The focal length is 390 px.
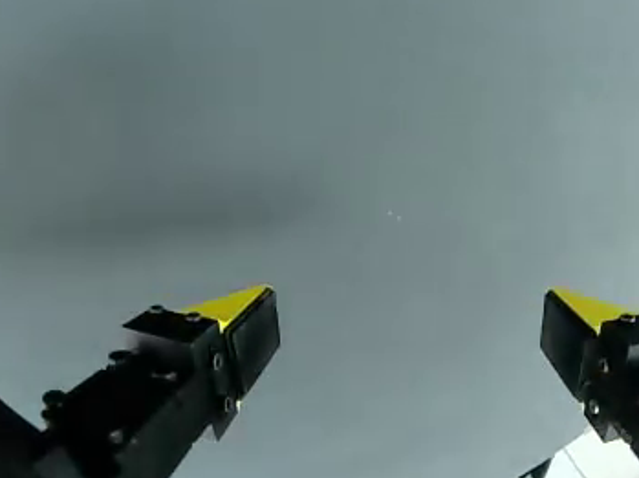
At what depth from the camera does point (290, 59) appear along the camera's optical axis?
20.2 centimetres

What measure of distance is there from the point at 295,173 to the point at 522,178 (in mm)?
170

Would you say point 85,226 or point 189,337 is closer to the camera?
point 189,337

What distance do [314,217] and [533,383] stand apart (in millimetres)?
291

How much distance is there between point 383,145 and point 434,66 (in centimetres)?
6.2

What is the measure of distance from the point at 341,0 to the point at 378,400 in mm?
285

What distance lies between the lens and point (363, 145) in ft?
0.743

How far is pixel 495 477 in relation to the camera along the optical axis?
0.379 meters

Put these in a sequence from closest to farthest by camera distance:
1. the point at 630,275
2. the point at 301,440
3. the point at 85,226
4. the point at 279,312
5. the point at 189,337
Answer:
the point at 189,337 → the point at 85,226 → the point at 279,312 → the point at 301,440 → the point at 630,275

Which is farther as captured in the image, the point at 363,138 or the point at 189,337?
the point at 363,138

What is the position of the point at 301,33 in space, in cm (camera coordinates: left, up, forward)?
(1.5, 11.4, 19.9)

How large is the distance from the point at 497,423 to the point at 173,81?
16.05 inches

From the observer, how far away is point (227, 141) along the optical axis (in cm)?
21.0

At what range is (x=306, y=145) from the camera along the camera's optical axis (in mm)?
220

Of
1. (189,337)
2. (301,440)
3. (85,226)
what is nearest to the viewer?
(189,337)

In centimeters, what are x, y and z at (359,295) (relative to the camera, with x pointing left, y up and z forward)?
(-2.6, -3.8, 25.7)

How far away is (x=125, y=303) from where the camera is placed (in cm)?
22.4

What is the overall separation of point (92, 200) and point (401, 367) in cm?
24.1

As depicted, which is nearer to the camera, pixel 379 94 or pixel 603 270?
pixel 379 94

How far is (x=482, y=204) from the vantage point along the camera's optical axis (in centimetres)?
25.8

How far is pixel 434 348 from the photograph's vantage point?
28.6 cm

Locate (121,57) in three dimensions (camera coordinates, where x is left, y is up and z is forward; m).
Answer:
(0.118, 0.092, 0.182)

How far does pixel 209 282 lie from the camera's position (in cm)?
23.2
